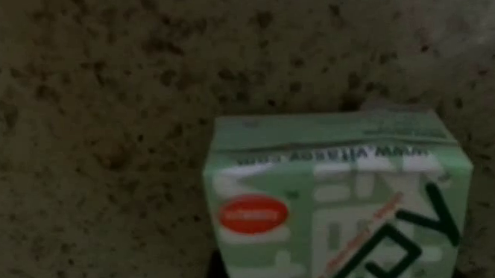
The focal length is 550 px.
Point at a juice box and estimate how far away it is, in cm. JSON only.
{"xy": [335, 186], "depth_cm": 12.8}
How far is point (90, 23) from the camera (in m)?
0.158
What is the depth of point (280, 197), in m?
0.130
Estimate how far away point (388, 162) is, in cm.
12.5
